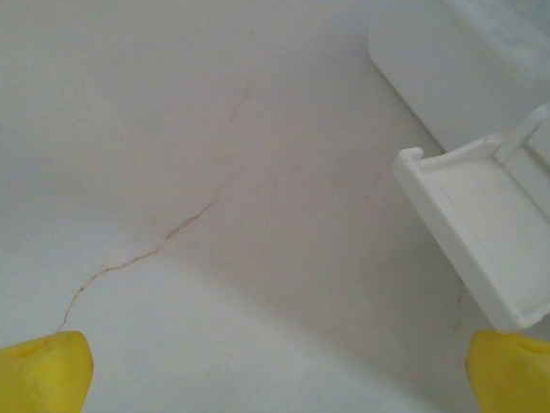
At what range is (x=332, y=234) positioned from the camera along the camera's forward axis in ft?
0.516

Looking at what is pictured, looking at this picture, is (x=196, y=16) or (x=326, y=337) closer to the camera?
(x=326, y=337)

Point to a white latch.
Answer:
(482, 240)

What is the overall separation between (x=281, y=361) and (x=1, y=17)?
0.307 m

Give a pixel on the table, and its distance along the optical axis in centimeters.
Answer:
(204, 125), 19.4 centimeters

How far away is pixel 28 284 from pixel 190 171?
89mm

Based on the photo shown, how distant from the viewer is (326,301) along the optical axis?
0.477 feet

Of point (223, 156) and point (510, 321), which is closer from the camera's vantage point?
point (510, 321)

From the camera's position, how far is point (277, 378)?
0.446ft

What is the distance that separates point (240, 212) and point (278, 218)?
1.8 cm

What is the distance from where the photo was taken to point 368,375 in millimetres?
132

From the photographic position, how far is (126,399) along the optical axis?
14.0 cm

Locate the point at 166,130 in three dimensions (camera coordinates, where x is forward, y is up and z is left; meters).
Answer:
(0.196, 0.039, 0.057)

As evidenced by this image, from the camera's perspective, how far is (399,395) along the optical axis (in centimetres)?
12.8

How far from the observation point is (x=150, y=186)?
0.596ft

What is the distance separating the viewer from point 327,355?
0.137 meters

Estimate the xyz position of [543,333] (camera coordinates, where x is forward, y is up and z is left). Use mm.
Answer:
(130, -44, -93)

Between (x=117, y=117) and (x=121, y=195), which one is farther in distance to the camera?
(x=117, y=117)

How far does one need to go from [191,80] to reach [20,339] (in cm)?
15.0
